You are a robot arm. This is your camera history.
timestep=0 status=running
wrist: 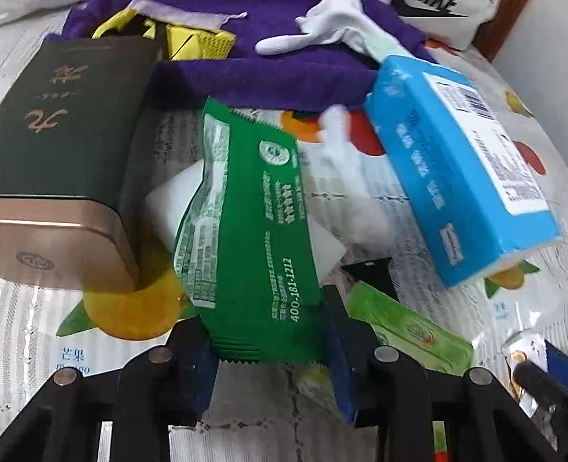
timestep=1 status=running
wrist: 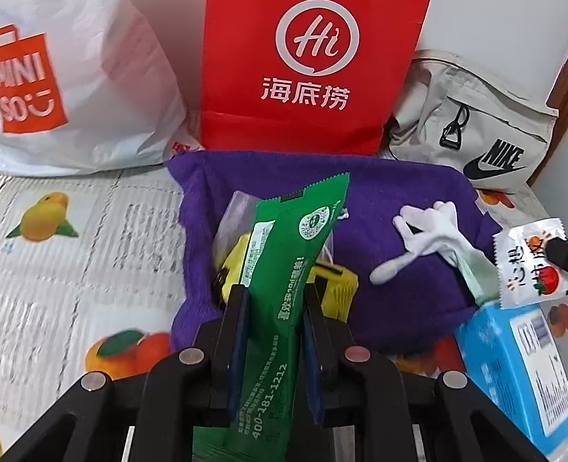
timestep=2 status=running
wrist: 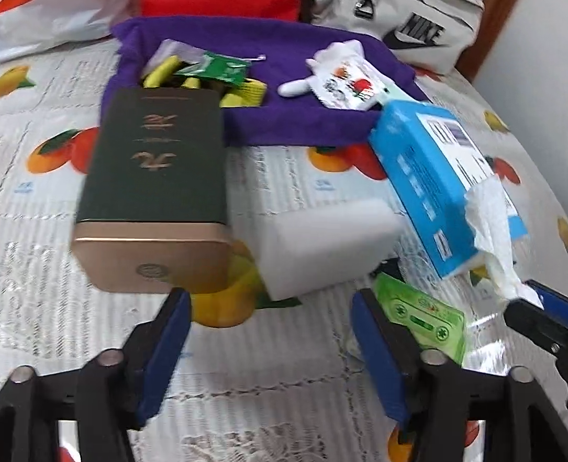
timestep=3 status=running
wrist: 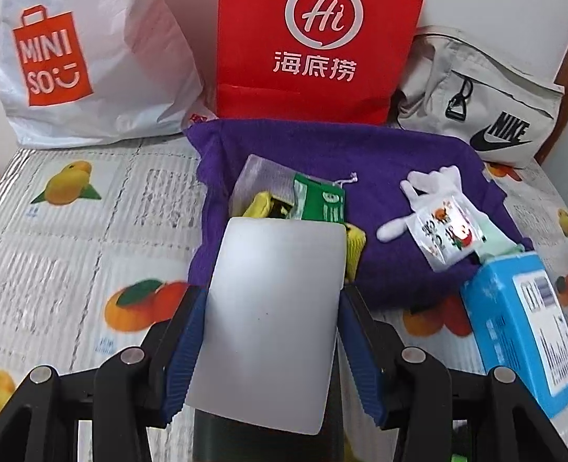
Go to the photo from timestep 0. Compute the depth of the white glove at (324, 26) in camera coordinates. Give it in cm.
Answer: 24.8 cm
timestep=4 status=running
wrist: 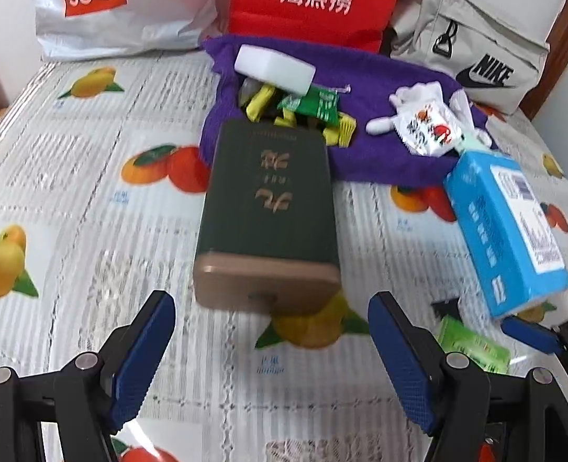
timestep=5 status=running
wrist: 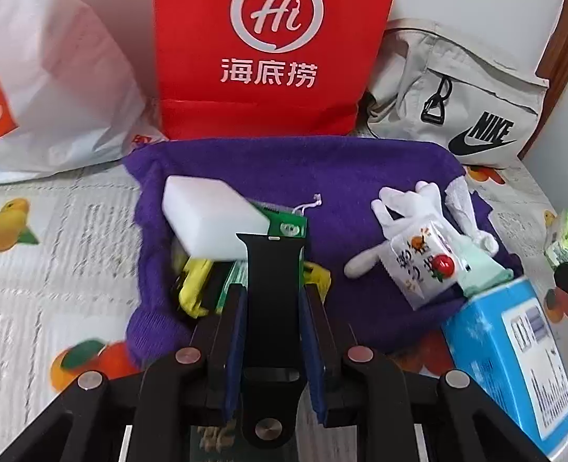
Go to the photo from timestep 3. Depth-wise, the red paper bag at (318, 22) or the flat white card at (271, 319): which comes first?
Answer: The flat white card
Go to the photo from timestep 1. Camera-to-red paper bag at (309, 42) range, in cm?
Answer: 28.1 cm
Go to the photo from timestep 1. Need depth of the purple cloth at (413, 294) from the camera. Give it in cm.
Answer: 28.9 cm
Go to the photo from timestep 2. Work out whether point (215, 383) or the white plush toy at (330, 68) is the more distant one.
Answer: The white plush toy at (330, 68)
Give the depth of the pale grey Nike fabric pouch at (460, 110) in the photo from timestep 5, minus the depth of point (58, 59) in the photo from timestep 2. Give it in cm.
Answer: 7.2 cm
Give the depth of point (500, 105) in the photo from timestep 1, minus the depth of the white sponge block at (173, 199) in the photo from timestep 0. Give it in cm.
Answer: 21.9 cm
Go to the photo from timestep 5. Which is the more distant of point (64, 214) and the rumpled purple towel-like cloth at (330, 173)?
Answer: The rumpled purple towel-like cloth at (330, 173)
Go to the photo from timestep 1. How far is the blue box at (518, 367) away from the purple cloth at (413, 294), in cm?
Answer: 12.8 cm
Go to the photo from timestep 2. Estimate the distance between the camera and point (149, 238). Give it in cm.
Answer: 13.3 cm
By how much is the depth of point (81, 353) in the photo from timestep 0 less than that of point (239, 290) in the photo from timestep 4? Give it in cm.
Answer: 6.1 cm
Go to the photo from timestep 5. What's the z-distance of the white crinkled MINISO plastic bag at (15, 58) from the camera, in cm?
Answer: 14.4 cm
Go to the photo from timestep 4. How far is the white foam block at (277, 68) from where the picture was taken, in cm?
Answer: 26.5 cm
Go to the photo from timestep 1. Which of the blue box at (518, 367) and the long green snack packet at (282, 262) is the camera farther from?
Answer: The blue box
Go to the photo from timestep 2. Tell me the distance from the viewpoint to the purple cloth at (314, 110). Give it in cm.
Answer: 25.7 cm
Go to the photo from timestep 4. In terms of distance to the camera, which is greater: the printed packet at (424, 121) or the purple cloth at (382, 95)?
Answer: The purple cloth
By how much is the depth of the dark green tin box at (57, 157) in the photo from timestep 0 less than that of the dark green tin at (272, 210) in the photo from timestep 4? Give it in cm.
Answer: 9.1 cm
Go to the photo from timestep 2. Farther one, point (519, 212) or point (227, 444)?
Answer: Point (519, 212)
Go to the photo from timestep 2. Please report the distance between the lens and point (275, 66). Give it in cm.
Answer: 34.4 cm
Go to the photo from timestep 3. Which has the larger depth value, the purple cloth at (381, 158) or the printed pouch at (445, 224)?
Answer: The purple cloth
